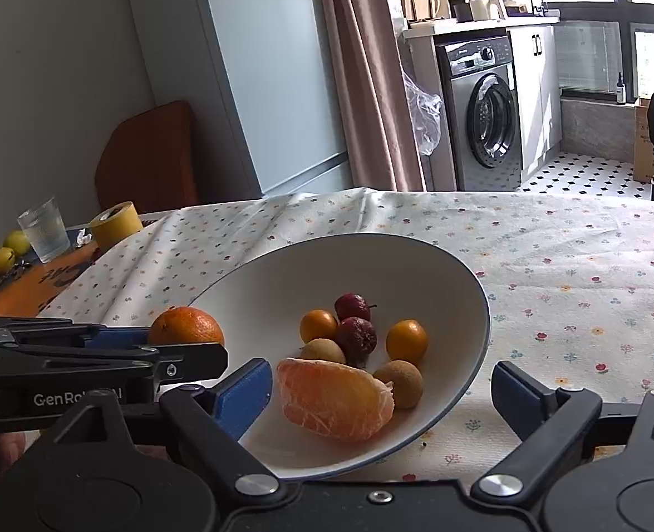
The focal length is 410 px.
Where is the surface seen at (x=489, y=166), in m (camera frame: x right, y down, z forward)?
(0.719, -0.450, 1.721)

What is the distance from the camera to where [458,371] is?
0.615 feet

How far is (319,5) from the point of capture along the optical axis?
1.029 metres

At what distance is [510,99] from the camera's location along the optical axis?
1.741 metres

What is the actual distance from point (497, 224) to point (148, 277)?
36.8 centimetres

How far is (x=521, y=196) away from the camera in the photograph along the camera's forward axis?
392 mm

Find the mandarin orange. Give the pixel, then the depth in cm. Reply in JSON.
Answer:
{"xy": [186, 326], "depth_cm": 20.4}

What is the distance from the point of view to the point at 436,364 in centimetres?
21.4

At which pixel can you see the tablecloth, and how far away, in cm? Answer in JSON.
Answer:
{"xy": [591, 288], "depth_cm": 24.7}

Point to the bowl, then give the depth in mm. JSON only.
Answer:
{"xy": [424, 266], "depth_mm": 273}

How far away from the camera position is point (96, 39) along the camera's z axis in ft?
3.559

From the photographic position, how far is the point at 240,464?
2.49 inches

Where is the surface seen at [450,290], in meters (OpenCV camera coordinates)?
(0.075, 0.015, 0.246)

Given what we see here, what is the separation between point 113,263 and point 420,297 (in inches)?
16.32

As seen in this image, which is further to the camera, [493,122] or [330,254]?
[493,122]

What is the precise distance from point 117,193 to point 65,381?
1266mm

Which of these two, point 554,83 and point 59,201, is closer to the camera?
point 59,201

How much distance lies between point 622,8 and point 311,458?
2.740 meters

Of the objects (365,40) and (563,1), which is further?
(563,1)

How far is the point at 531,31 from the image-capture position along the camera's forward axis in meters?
1.782
